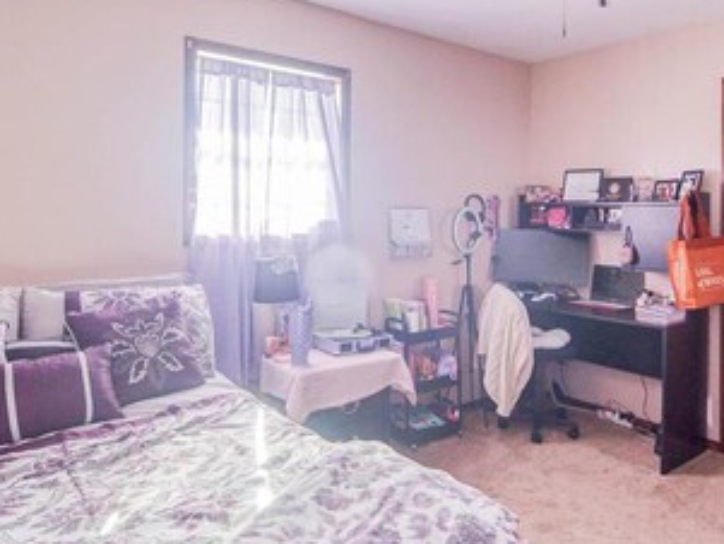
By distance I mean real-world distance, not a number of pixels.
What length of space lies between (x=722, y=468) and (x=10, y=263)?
11.8 feet

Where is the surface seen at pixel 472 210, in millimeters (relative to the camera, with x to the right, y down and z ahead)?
(774, -422, 3875)

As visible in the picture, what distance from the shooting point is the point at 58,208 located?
8.73 feet

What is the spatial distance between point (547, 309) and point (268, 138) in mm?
1969

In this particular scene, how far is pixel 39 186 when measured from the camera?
262cm

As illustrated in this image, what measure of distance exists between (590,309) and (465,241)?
97 centimetres

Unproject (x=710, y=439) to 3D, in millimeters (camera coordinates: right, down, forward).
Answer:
(2083, 982, 3306)

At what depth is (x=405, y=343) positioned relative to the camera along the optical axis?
3.43 metres

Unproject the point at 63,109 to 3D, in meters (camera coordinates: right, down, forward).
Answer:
(-1.25, -0.71, 2.64)

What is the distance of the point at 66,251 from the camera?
106 inches

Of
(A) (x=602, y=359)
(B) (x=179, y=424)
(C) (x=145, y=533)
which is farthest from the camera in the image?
(A) (x=602, y=359)

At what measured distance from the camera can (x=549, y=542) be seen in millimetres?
2405

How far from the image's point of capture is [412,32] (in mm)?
3673

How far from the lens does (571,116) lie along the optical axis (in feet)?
13.2

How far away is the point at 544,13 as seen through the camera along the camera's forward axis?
3.23m

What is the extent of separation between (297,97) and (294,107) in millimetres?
55

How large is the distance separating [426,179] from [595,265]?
4.28 feet

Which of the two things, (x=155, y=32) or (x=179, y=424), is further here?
(x=155, y=32)

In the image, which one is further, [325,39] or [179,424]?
[325,39]

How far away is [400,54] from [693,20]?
1.76 m

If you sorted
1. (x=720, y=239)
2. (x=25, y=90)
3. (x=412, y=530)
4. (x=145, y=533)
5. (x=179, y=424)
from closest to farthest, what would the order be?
(x=412, y=530) → (x=145, y=533) → (x=179, y=424) → (x=25, y=90) → (x=720, y=239)

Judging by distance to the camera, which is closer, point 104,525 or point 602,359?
point 104,525

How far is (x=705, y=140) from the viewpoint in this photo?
3.25m
